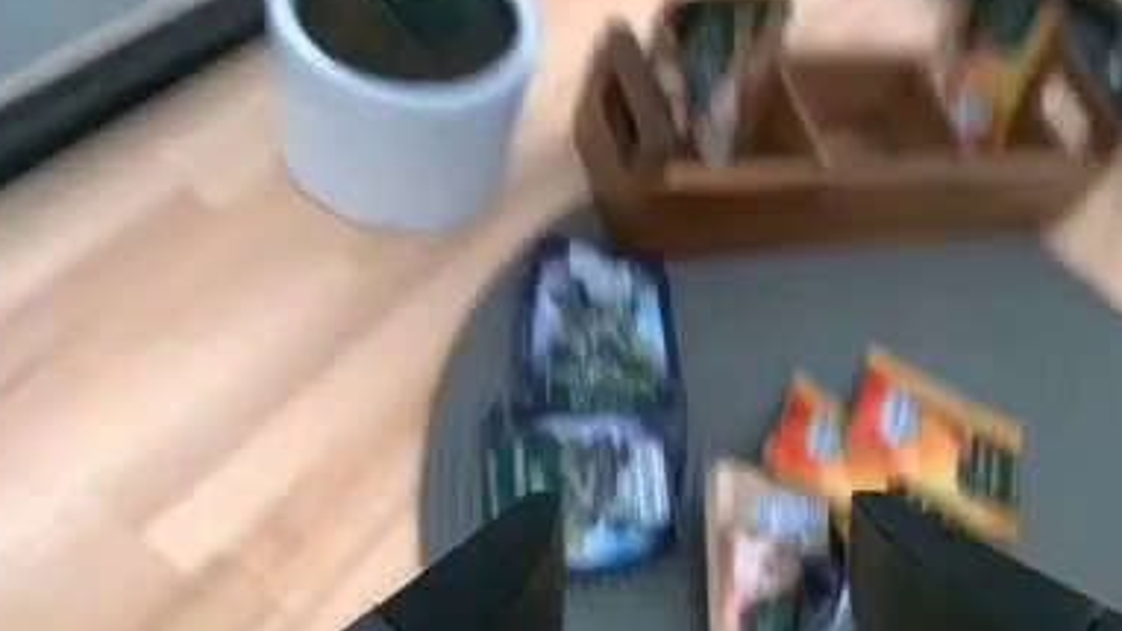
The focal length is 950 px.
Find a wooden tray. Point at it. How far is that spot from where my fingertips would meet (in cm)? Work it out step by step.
Where the fingertips would meet: at (712, 541), depth: about 11.0 cm
Wooden tray: at (856, 171), depth: about 39.8 cm
Ahead = object depth - fingertip depth = 39.8 - 11.0 = 28.8 cm
Right of the fingertips: about 8.7 cm
Down from the fingertips: about -10.4 cm
Straight-line distance = sqrt(ahead^2 + right^2 + down^2) = sqrt(28.8^2 + 8.7^2 + (-10.4)^2) = 31.8 cm
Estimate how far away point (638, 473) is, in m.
0.345
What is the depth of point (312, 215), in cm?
37.3
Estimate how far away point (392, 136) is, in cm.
33.2
